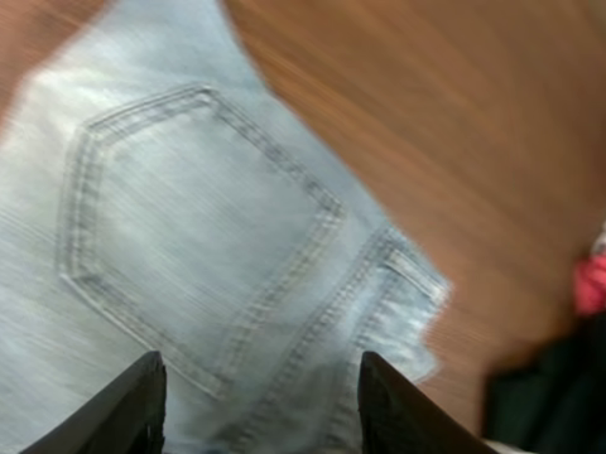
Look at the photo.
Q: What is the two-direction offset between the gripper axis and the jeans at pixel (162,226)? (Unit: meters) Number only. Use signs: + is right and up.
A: (-0.058, -0.029)
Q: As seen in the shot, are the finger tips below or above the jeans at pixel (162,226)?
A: below
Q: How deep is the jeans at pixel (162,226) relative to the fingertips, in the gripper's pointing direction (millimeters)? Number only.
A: 139
